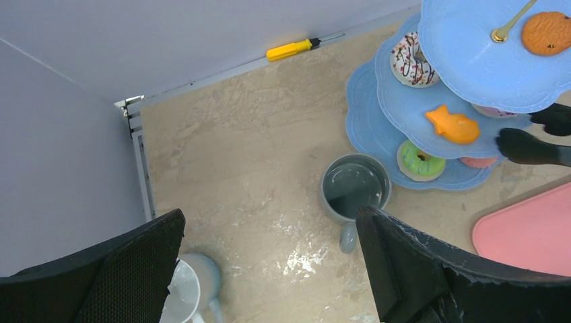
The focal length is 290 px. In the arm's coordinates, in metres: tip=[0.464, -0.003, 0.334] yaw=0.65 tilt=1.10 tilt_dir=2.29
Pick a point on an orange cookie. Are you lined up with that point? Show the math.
Orange cookie: at (547, 32)
Where the gripper would land if it went straight down: (312, 232)
Offset right in the image ≈ 0.226 m
Offset up in the image ≈ 0.165 m
Image right, in the arm's axes = (cos(yaw), sin(yaw)) = (cos(0.65), sin(0.65)) = (0.796, 0.605)
Image up, in the arm's axes = (-sin(yaw), cos(yaw)) = (-0.605, 0.796)
Move = offset right · image right + offset up · image up = 0.226 · (0.796, 0.605) + 0.165 · (-0.605, 0.796) = (0.080, 0.268) m
New position = tip + move = (0.464, -0.003) + (0.080, 0.268) = (0.544, 0.265) m
Distance to move = √(0.080² + 0.268²) = 0.280 m
Lined up (within 0.02 m)? 0.280 ≥ 0.02, so no
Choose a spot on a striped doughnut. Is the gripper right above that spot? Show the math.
Striped doughnut: at (412, 60)
Where the gripper would land if it went straight down: (312, 232)
Offset right in the image ≈ 0.131 m
Offset up in the image ≈ 0.193 m
Image right, in the arm's axes = (cos(yaw), sin(yaw)) = (cos(0.65), sin(0.65)) = (0.796, 0.605)
Image up, in the arm's axes = (-sin(yaw), cos(yaw)) = (-0.605, 0.796)
Move = offset right · image right + offset up · image up = 0.131 · (0.796, 0.605) + 0.193 · (-0.605, 0.796) = (-0.012, 0.233) m
New position = tip + move = (0.464, -0.003) + (-0.012, 0.233) = (0.452, 0.230) m
Distance to move = √((-0.012)² + 0.233²) = 0.233 m
Lined up (within 0.02 m)? 0.233 ≥ 0.02, so no
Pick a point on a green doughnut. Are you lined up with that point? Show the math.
Green doughnut: at (419, 160)
Where the gripper would land if it went straight down: (312, 232)
Offset right in the image ≈ 0.157 m
Offset up in the image ≈ 0.098 m
Image right, in the arm's axes = (cos(yaw), sin(yaw)) = (cos(0.65), sin(0.65)) = (0.796, 0.605)
Image up, in the arm's axes = (-sin(yaw), cos(yaw)) = (-0.605, 0.796)
Move = offset right · image right + offset up · image up = 0.157 · (0.796, 0.605) + 0.098 · (-0.605, 0.796) = (0.066, 0.173) m
New position = tip + move = (0.464, -0.003) + (0.066, 0.173) = (0.530, 0.170) m
Distance to move = √(0.066² + 0.173²) = 0.185 m
Lined up (within 0.02 m)? 0.185 ≥ 0.02, so no
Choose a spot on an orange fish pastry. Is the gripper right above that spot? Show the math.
Orange fish pastry: at (452, 124)
Where the gripper would land if it went straight down: (312, 232)
Offset right in the image ≈ 0.177 m
Offset up in the image ≈ 0.120 m
Image right, in the arm's axes = (cos(yaw), sin(yaw)) = (cos(0.65), sin(0.65)) = (0.796, 0.605)
Image up, in the arm's axes = (-sin(yaw), cos(yaw)) = (-0.605, 0.796)
Move = offset right · image right + offset up · image up = 0.177 · (0.796, 0.605) + 0.120 · (-0.605, 0.796) = (0.068, 0.203) m
New position = tip + move = (0.464, -0.003) + (0.068, 0.203) = (0.532, 0.200) m
Distance to move = √(0.068² + 0.203²) = 0.214 m
Lined up (within 0.02 m)? 0.214 ≥ 0.02, so no
